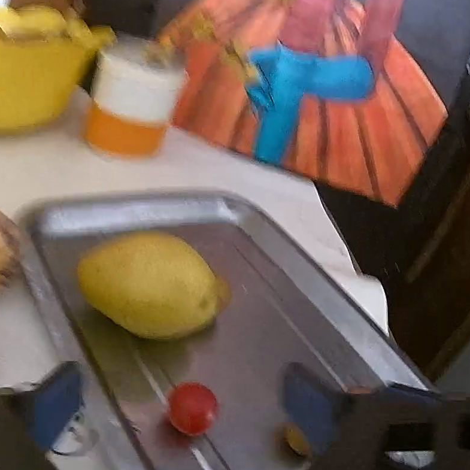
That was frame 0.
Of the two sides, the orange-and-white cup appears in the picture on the left.
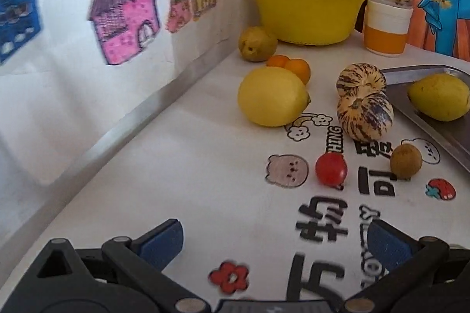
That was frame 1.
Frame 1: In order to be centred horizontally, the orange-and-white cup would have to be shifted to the left.
